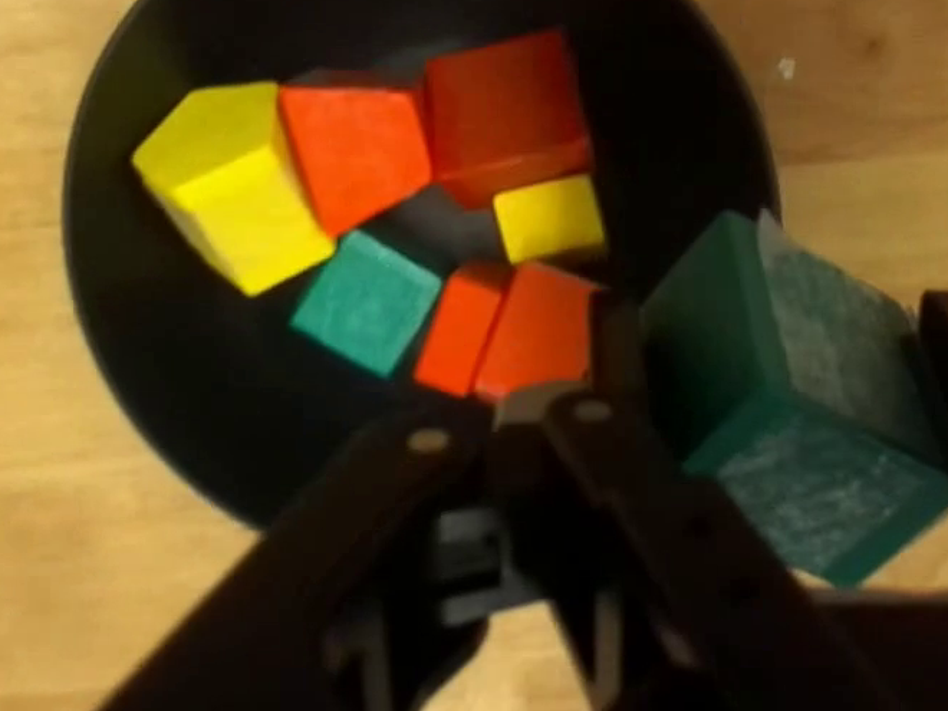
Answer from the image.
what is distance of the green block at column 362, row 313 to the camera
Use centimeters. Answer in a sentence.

The distance from the camera to the green block at column 362, row 313 is 29.3 cm.

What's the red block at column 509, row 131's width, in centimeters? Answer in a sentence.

The red block at column 509, row 131 is approximately 4.0 cm in width.

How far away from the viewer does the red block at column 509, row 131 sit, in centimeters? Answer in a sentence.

Seen from the camera, the red block at column 509, row 131 lies at a depth of 26.9 cm.

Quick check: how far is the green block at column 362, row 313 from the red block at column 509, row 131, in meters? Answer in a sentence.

The segment joining the green block at column 362, row 313 and the red block at column 509, row 131 has a length of 0.068 m.

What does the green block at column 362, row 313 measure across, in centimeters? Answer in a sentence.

The physical width of the green block at column 362, row 313 comes out to 3.1 cm.

